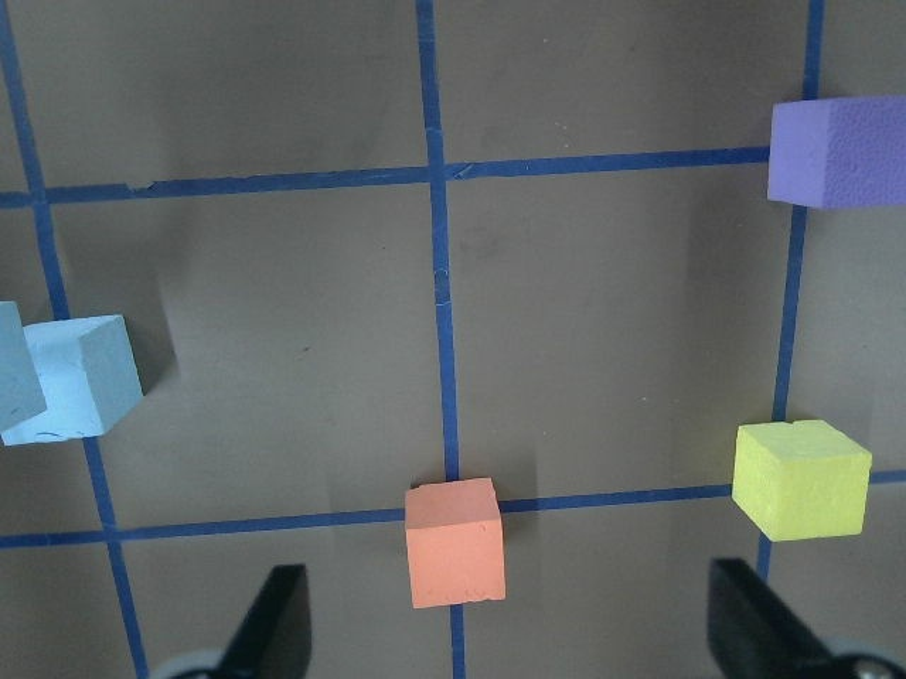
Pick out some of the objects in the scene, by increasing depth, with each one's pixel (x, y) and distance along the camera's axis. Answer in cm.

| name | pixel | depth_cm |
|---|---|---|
| light blue cube | [21, 398] | 36.2 |
| purple block | [843, 152] | 36.2 |
| light blue cube | [87, 371] | 37.5 |
| orange cube | [453, 529] | 41.8 |
| yellow cube | [803, 478] | 42.2 |

